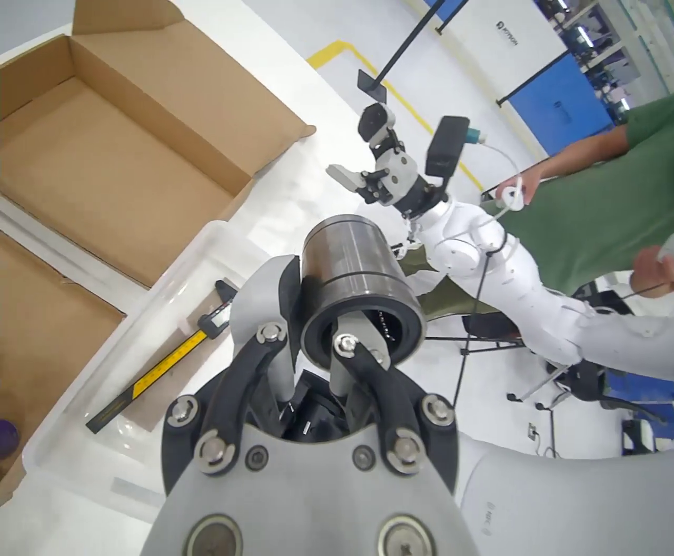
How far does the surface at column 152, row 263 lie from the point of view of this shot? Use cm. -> about 34.4 centimetres
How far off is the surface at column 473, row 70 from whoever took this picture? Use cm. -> about 357.5 centimetres
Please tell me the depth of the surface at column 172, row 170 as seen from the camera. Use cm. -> about 38.6 centimetres
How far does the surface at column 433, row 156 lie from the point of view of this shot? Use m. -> about 0.264 metres
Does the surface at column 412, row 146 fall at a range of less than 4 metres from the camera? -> yep
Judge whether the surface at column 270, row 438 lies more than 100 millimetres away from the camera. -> nope
